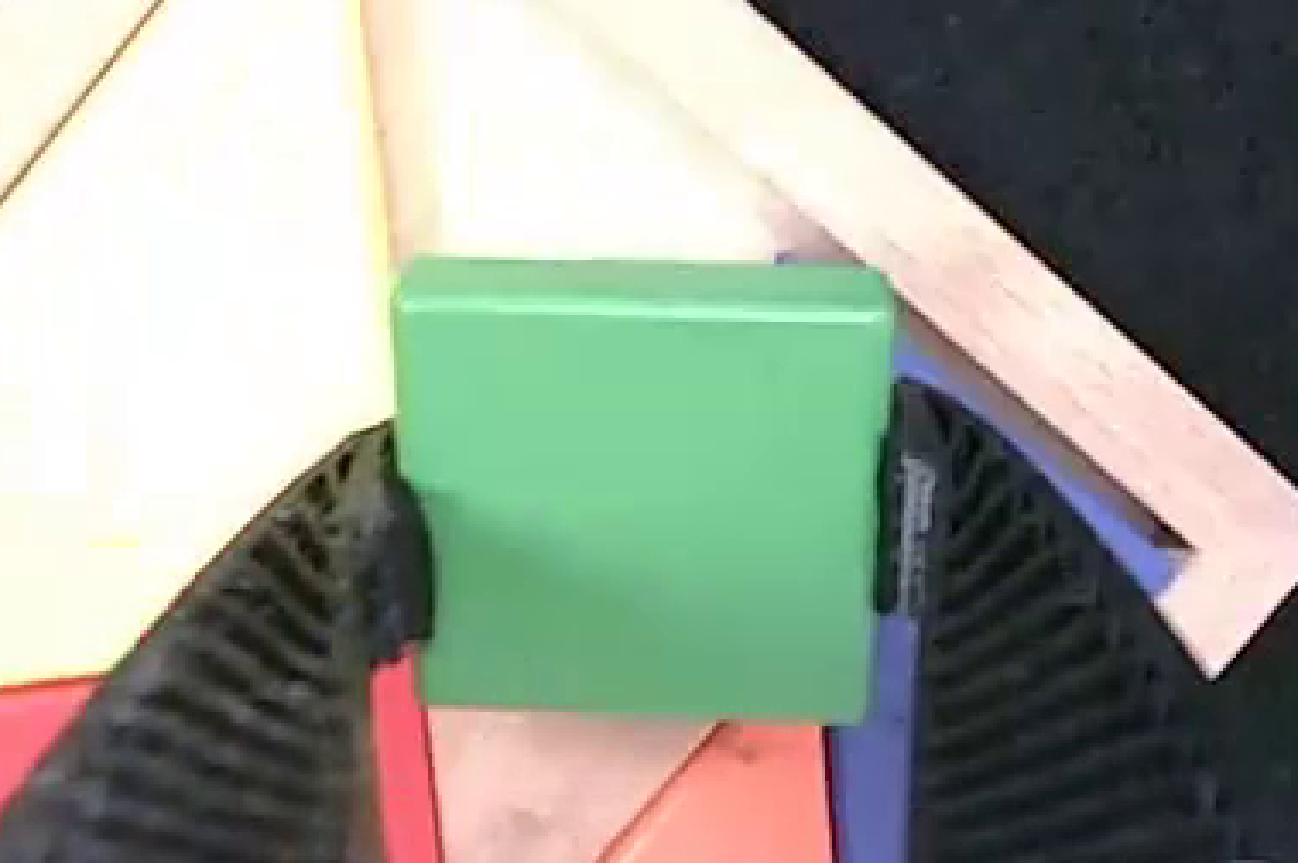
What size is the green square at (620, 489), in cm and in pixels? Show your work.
Actual size ≈ 3.6 cm
Opposite edges: (412, 485), (878, 494)
Apparent size = √((878 - 412)² + (494 - 485)²) = 466 px
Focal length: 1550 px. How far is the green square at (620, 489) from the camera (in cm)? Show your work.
Depth = focal length × actual size / apparent size = 1550 × 3.6 / 466 = 12.0 cm
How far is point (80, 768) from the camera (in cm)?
9.0
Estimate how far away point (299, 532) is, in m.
0.112
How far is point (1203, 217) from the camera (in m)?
0.150
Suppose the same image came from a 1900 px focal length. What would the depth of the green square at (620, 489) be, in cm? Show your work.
Depth = focal length × actual size / apparent size = 1900 × 3.6 / 466 = 14.7 cm
